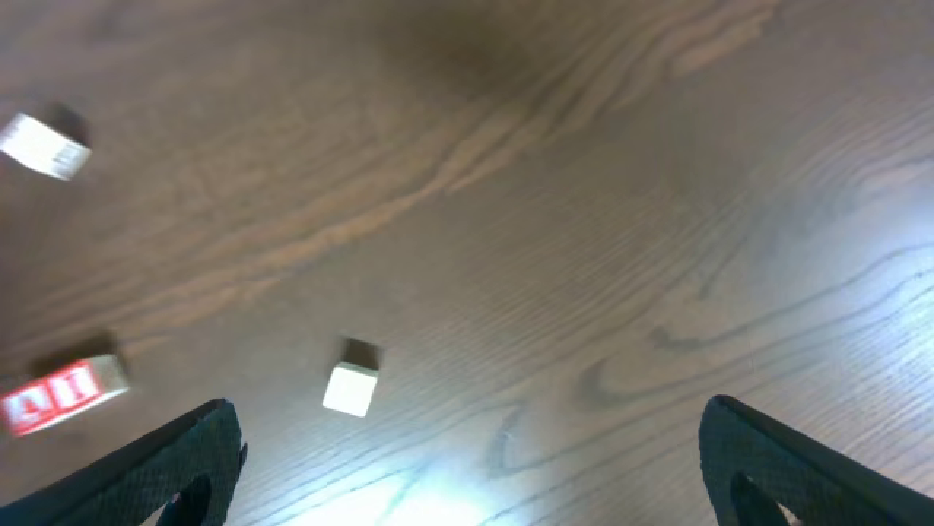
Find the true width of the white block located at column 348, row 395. It's about 3.1 cm across.
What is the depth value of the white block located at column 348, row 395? The white block located at column 348, row 395 sits about 34.2 cm away.
